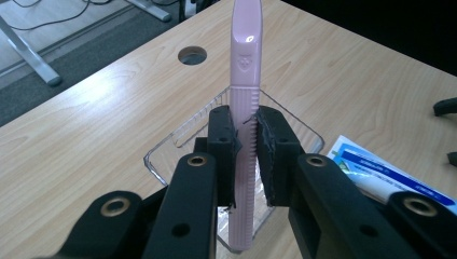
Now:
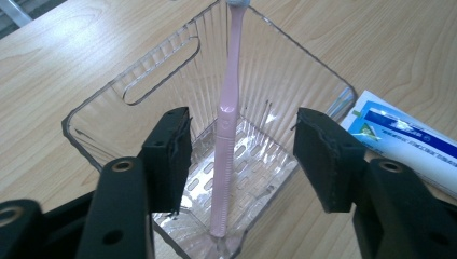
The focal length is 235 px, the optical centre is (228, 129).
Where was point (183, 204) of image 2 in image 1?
hidden
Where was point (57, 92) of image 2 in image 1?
[101, 136]
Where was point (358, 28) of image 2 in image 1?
[333, 87]
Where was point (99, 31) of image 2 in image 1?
[133, 89]
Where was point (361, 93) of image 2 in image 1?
[337, 137]
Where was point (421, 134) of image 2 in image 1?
[383, 168]
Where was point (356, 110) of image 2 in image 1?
[334, 150]
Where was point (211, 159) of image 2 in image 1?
hidden
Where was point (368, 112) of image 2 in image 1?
[343, 152]
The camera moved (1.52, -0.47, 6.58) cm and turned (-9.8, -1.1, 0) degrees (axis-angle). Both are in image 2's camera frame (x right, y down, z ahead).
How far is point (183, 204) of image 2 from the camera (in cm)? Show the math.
Same point in image 1: hidden, so can't triangulate
Depth ~ 19.4 cm
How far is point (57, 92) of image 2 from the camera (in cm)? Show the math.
Same point in image 1: (101, 136)
Lens distortion: small
Corrected for the turn = (101, 136) rotated by (9.8, 1.1, 0) degrees = (106, 96)
Parallax in x = 106 - 57 = 49 px
Pixels from centre = 106 - 228 = -122 px
Depth = (focal length * move right - pixels from centre * move ahead) / parallax = (235 * 1.52 - (-122) * 6.58) / 49 = (357.2 - (-802.76)) / 49 = 1159.96 / 49 = 23.7 cm
